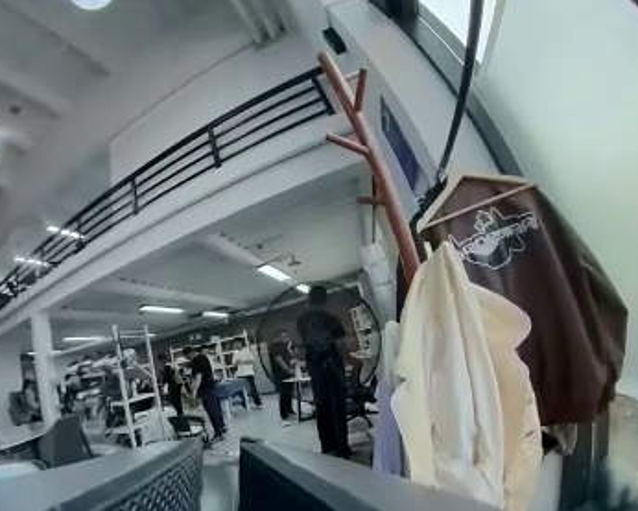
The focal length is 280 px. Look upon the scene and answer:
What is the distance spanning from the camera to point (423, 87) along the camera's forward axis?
1266 millimetres

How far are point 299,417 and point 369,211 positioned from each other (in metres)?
3.305

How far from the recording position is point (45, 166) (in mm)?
3564

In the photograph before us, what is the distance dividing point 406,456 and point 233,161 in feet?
8.719

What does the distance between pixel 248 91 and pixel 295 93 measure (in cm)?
64.1

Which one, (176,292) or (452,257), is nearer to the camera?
(452,257)

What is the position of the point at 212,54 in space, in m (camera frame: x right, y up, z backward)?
(-1.240, 2.840, -3.337)

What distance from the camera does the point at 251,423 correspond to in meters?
4.261

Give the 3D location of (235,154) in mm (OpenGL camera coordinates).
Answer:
(-839, 1109, -2863)

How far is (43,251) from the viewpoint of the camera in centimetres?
347.9

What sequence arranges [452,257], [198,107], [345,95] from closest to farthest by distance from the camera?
[452,257] → [345,95] → [198,107]

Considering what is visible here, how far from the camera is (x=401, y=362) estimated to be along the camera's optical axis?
16.78 inches

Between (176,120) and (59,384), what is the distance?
4.591 metres

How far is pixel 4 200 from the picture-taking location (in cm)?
360.2

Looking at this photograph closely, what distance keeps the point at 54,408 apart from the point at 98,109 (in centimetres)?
515.8

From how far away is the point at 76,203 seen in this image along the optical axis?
3519 mm

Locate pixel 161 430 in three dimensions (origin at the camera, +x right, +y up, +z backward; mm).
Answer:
(-1983, -2353, -2838)

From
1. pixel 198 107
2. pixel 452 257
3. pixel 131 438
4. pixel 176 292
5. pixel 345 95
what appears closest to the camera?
pixel 452 257

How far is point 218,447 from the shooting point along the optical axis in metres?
3.181

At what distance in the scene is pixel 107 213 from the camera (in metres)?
3.240

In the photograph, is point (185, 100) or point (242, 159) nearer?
point (242, 159)

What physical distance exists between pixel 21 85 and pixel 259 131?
428.2 cm
